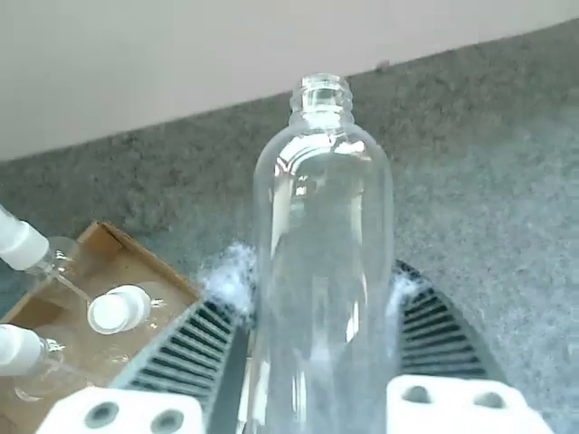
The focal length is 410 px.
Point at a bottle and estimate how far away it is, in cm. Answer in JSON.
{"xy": [39, 357], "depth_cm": 22.2}
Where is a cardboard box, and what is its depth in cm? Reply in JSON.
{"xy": [129, 264], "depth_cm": 34.4}
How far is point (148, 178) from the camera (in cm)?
38.2
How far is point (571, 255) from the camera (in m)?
0.327
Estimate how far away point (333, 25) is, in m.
0.336
